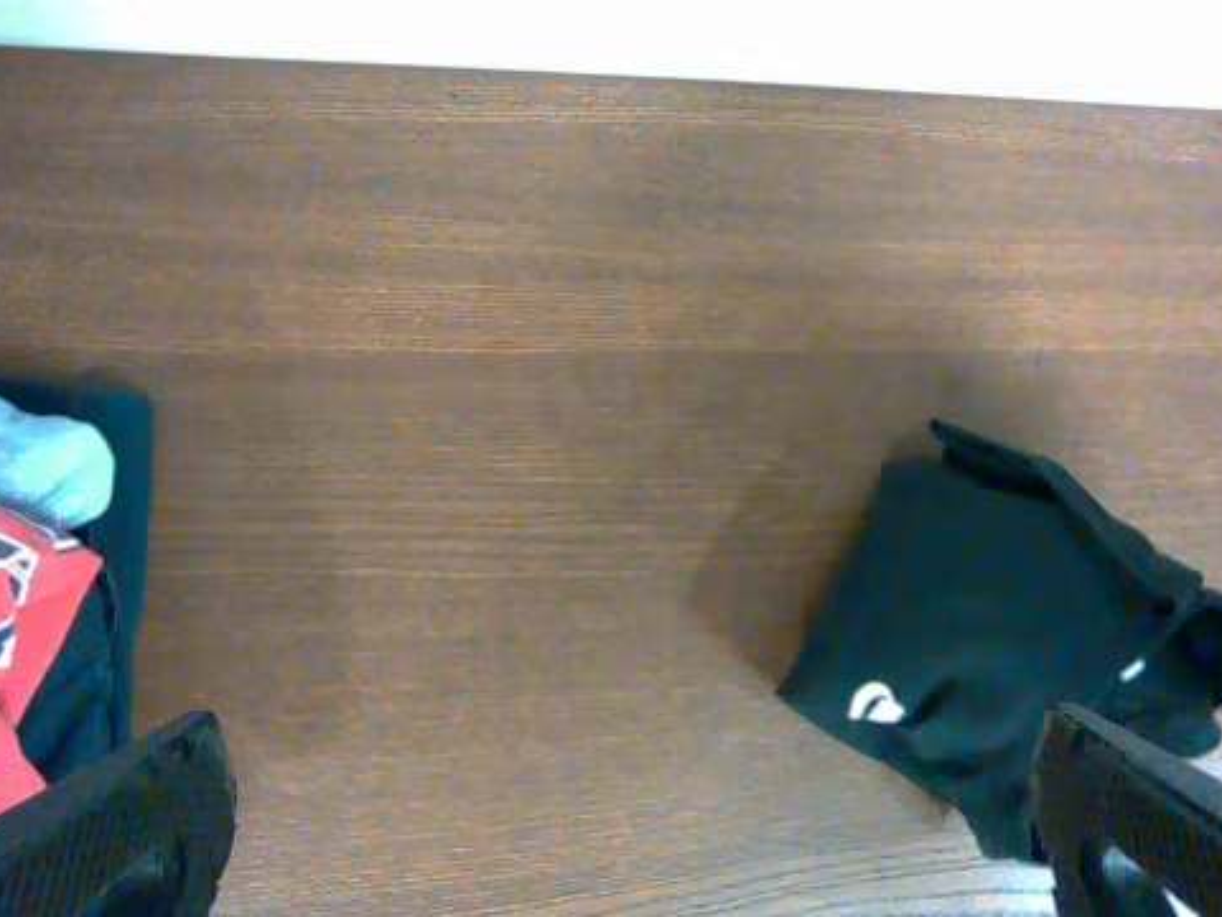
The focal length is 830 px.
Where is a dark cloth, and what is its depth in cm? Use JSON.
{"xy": [1006, 599], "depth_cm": 34.6}
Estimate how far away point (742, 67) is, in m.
0.420
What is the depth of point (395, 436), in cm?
37.1
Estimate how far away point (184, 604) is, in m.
0.344
